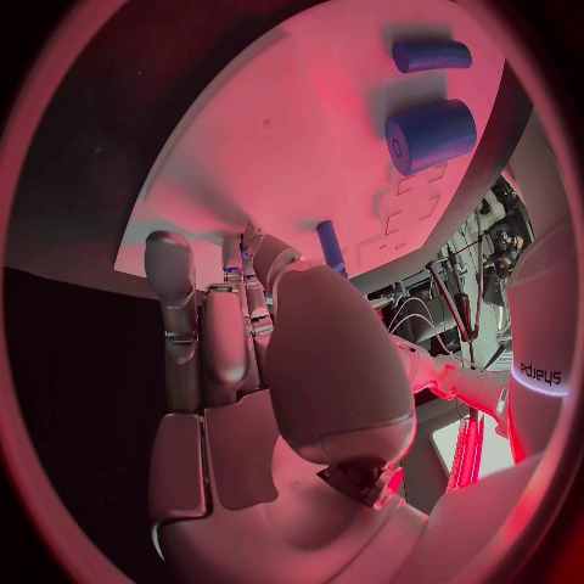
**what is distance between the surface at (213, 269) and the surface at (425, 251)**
I get 51.1 centimetres.

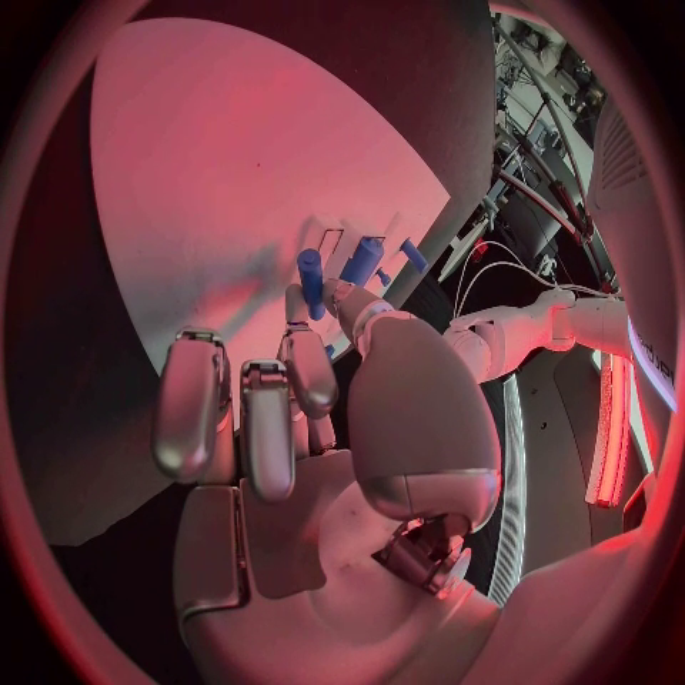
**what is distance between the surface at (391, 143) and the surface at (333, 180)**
I get 5.4 centimetres.

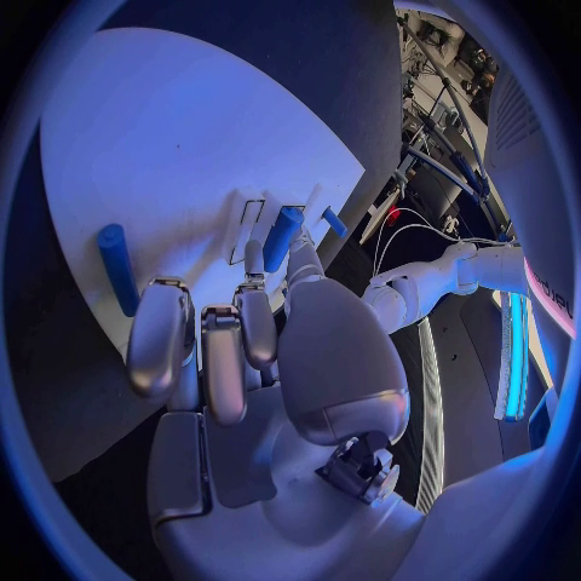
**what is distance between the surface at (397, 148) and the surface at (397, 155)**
I get 7.0 centimetres.

